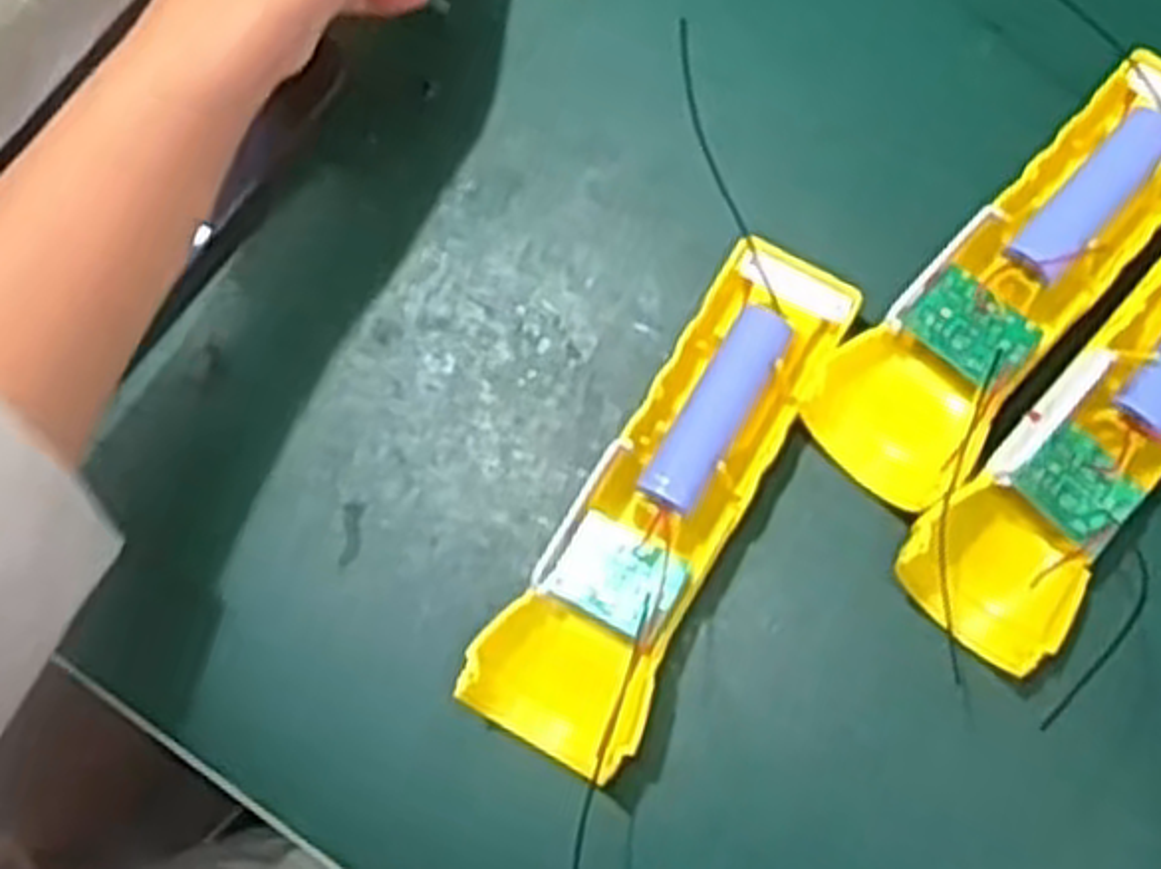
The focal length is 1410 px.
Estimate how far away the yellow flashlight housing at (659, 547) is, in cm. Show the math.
Edge pixels: (784, 252), (527, 745)
Physical span: about 16.7 cm
Span in the image = sqrt((784 - 527)^2 + (745 - 252)^2) = 556 px
Distance = focal length * physical span / span in the image = 1410 * 16.7 / 556 = 42.4 cm
